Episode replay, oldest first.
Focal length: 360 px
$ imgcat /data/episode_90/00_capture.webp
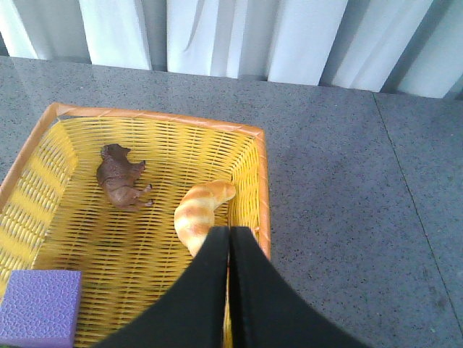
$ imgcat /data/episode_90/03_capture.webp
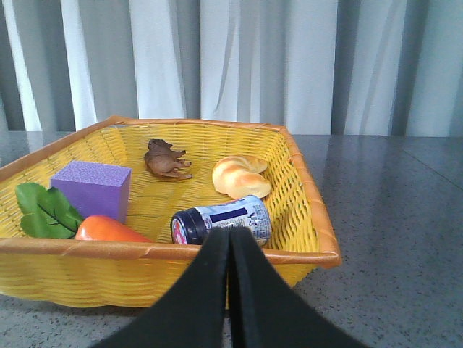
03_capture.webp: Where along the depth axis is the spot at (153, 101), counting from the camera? 29 in
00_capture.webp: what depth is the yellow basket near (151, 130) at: 19 in
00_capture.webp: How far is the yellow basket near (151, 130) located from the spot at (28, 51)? 12 in
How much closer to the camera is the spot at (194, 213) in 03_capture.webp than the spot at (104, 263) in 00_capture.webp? 4 in
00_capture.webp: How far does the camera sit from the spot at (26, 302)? 13 in
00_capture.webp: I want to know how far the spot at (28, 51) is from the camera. 24 in
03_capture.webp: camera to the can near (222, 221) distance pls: 12 in
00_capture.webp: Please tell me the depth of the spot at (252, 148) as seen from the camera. 19 in
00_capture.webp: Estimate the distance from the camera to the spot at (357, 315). 17 in
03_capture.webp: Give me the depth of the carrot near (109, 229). 11 in
